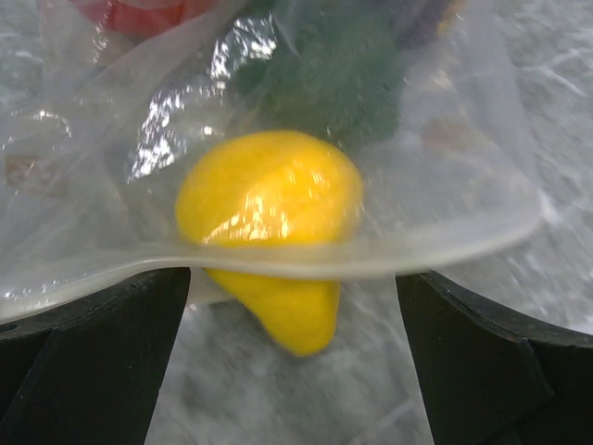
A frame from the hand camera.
Check whether the end effector's approach axis comes within 0.9 inches of the glossy yellow pear-shaped plastic fruit at 268,200.
Answer:
Nope
